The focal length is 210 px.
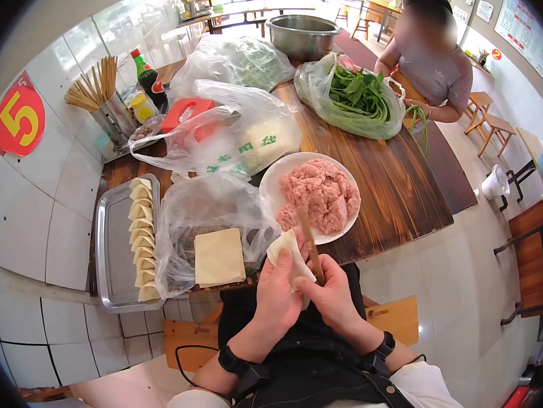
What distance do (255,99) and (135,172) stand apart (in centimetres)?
41.7

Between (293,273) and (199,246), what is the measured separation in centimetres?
19.0

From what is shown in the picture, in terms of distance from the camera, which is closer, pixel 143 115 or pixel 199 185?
pixel 199 185

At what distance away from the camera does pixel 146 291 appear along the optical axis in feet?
1.072

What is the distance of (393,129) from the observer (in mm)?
476

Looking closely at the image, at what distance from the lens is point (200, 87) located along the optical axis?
8.35 inches

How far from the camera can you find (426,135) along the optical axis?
55.5cm

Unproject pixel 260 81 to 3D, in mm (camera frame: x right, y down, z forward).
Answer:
(-36, -366, 548)

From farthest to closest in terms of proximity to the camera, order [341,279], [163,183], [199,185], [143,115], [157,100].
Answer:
1. [157,100]
2. [143,115]
3. [163,183]
4. [199,185]
5. [341,279]

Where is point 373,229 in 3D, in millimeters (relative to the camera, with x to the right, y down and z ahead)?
(212, 52, 394)

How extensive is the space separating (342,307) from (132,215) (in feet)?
1.447

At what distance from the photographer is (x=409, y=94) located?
72.9 centimetres

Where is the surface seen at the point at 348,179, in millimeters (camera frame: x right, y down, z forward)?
(147, -47, 380)

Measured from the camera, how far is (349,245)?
382 millimetres

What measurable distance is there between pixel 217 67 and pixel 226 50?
0.231 metres

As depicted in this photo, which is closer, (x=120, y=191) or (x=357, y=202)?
(x=357, y=202)

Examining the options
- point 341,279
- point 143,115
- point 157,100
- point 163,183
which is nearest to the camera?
point 341,279

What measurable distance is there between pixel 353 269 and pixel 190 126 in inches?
26.76

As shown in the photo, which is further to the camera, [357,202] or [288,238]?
[357,202]

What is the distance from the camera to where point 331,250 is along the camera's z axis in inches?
15.10

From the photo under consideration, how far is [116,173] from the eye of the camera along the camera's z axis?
0.494 meters

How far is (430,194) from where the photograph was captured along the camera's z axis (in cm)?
42.2

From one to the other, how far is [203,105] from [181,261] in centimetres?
37.7
